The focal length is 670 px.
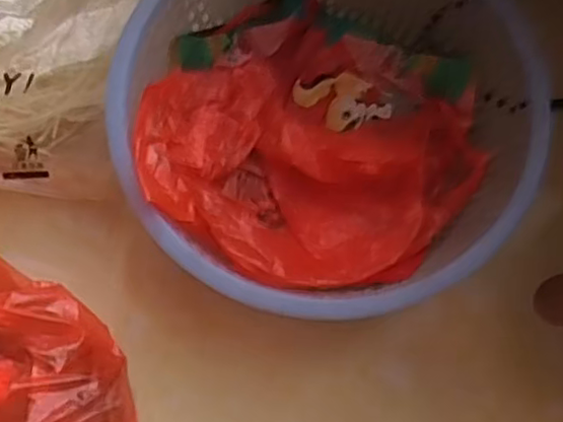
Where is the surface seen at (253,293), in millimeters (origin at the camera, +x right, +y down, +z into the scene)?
(-18, 53, 433)

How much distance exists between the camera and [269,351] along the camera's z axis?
484 mm

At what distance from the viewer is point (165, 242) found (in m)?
0.422

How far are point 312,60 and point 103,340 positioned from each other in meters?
0.264

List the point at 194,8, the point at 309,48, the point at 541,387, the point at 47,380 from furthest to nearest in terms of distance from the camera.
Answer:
the point at 194,8 > the point at 309,48 > the point at 541,387 > the point at 47,380

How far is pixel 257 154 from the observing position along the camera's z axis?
1.614 feet

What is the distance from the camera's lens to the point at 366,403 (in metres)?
0.482

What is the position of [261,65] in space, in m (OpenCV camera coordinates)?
(-0.016, -0.112, 0.514)

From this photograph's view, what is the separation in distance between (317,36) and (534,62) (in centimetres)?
17.0

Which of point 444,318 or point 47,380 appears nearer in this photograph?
point 47,380

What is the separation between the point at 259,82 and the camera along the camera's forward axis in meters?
0.507

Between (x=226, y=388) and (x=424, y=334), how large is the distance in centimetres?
14.8

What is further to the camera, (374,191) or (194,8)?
(194,8)

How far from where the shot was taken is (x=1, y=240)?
1.716 ft

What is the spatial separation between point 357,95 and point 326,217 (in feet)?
0.349

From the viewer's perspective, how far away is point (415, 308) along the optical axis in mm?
493

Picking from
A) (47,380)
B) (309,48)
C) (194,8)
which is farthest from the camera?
(194,8)

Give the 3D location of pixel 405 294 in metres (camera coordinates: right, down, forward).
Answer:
(0.078, 0.053, 0.424)

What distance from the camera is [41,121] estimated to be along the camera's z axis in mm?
472

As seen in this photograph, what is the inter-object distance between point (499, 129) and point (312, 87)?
0.146 m

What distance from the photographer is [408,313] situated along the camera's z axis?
1.614ft

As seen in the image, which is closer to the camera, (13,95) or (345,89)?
(13,95)
